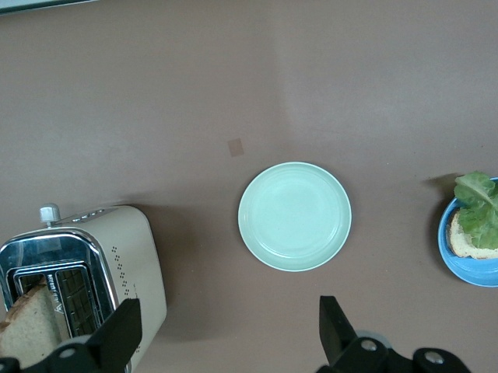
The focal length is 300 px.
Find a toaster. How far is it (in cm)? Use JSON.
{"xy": [94, 256], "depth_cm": 39.3}
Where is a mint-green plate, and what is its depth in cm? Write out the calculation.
Location: (294, 209)
Endpoints: (238, 216), (351, 216)
Size in the image = 351 - 238 = 113 px
True size: about 20.0 cm
Depth = focal length * true size / size in the image = 300 * 20.0 / 113 = 53.1 cm
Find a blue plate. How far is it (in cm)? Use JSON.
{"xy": [479, 272], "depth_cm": 54.4}
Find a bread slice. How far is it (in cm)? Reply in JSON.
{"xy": [461, 242], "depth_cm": 53.2}
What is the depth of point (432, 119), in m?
0.520
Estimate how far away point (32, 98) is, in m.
0.547
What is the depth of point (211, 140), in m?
0.543
